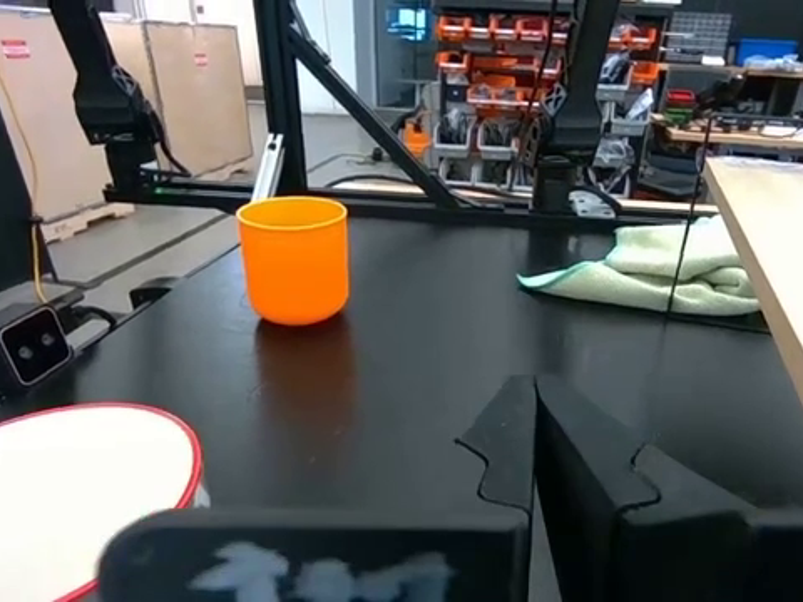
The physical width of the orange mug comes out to 8 cm.
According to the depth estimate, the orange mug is 42 cm from the camera.
